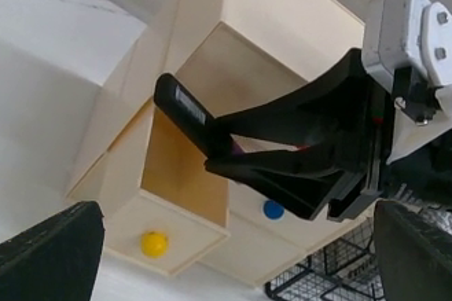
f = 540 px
The range from the camera to the open drawer @ (172, 180) is 46.0 centimetres.
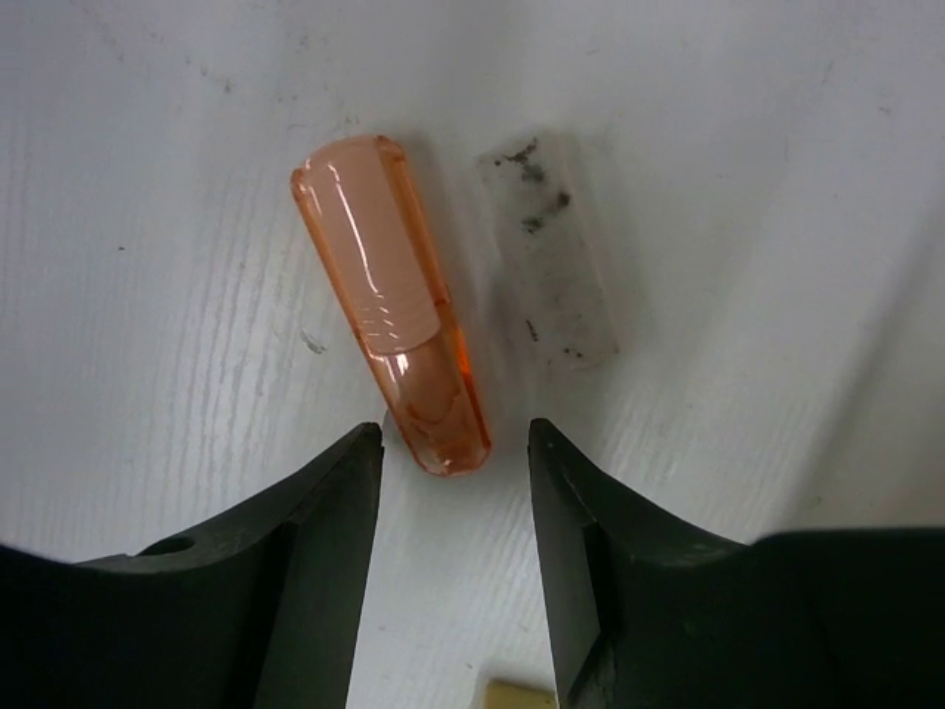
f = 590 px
The range from the camera to the orange tube is 13.6 centimetres.
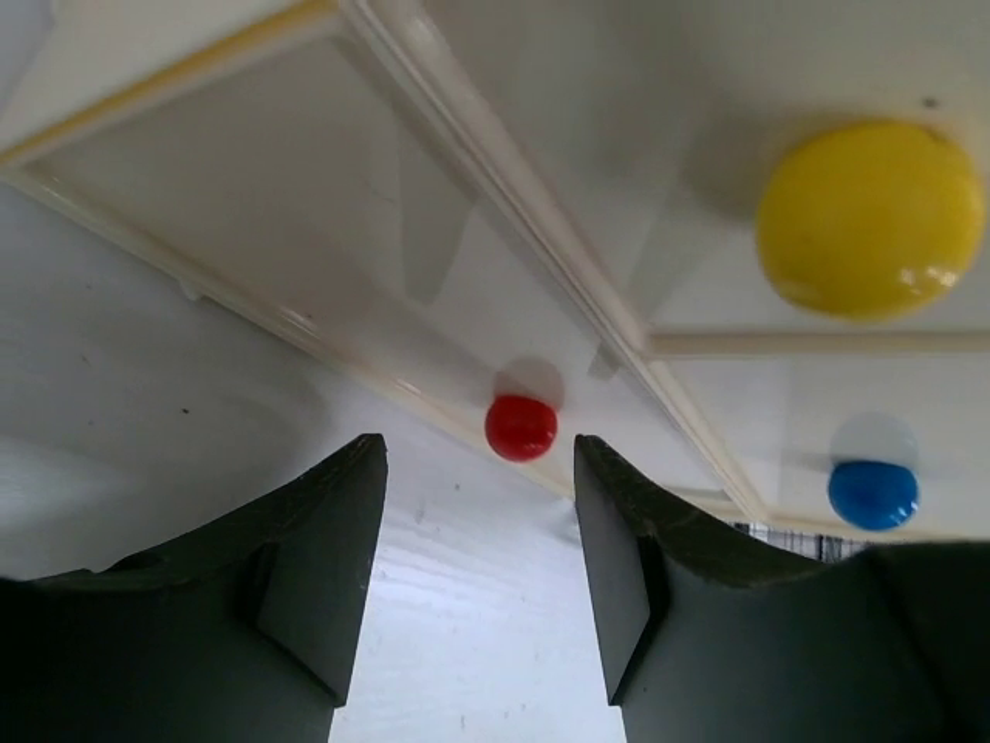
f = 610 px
The range from the camera to the blue knob @ (873, 493) is 14.0 centimetres.
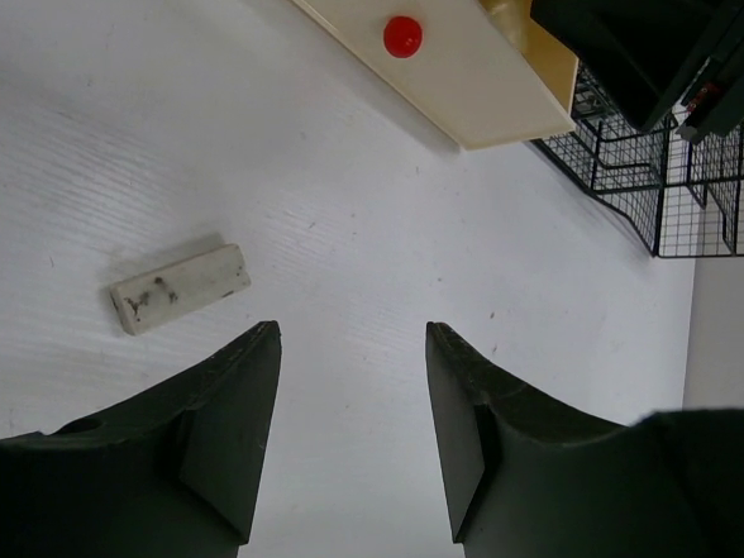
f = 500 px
The range from the camera to the small white smudged block is 19.9 centimetres.
